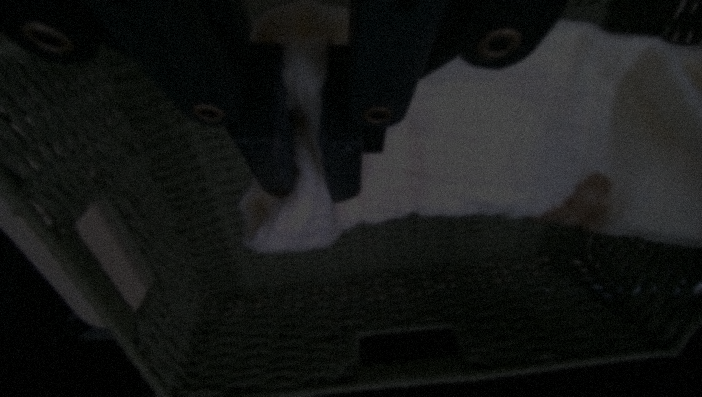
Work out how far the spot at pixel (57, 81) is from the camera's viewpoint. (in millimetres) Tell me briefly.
The spot at pixel (57, 81) sits about 195mm away.
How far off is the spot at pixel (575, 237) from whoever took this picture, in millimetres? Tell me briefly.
The spot at pixel (575, 237) sits about 342mm away.
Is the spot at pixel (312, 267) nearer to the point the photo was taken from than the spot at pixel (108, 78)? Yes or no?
no
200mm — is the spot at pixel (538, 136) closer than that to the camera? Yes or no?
yes
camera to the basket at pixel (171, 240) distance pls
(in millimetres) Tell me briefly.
It's about 297mm away.
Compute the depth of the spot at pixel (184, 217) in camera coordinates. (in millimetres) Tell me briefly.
313mm or so.
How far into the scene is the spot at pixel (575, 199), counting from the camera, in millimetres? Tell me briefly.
Roughly 100mm.
